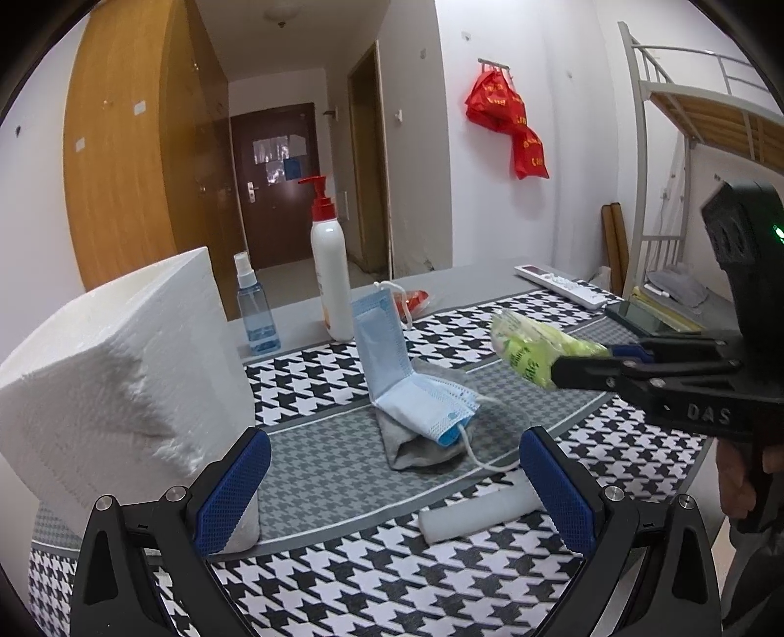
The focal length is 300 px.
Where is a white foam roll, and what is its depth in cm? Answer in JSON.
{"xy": [471, 515], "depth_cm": 16.1}
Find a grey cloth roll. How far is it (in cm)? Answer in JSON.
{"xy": [422, 446], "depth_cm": 21.1}
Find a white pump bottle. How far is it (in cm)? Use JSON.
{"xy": [331, 265], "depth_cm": 32.0}
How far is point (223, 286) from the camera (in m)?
1.837
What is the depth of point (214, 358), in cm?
18.2
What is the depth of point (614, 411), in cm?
22.5
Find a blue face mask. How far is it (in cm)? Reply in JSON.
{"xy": [407, 373], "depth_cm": 26.7}
